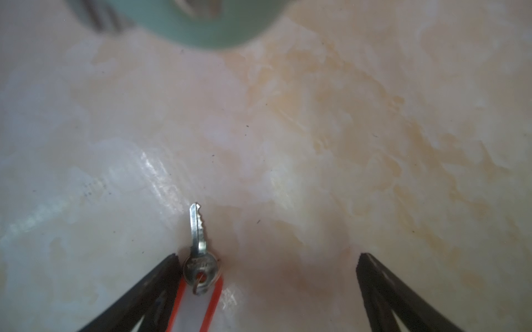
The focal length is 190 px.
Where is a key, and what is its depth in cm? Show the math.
Pixel: (200, 265)
Opposite edges: (197, 203), (202, 293)
Size in pixels = √((202 - 197)² + (293 - 203)²) = 90 px
Actual size ≈ 4.5 cm
Depth = focal length · actual size / size in pixels = 190 · 4.5 / 90 = 9.5 cm
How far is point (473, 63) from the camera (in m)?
0.111
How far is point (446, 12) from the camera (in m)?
0.109
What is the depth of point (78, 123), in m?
0.093
